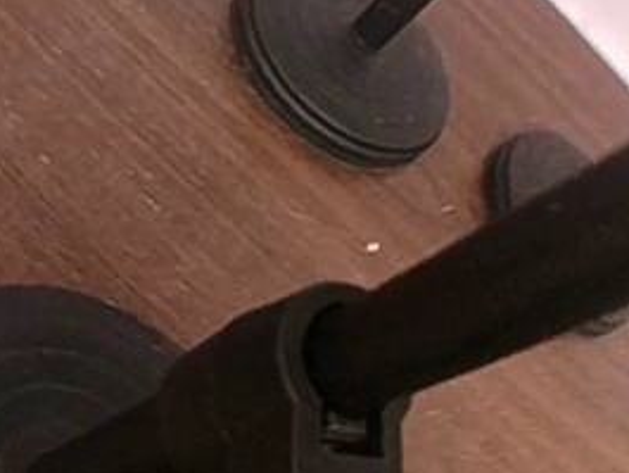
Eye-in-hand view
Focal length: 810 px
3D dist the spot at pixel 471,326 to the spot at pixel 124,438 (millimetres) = 78
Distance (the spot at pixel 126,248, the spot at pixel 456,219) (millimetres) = 159
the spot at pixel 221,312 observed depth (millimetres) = 264
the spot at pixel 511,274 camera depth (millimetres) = 66
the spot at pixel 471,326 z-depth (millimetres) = 71
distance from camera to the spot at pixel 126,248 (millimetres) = 254
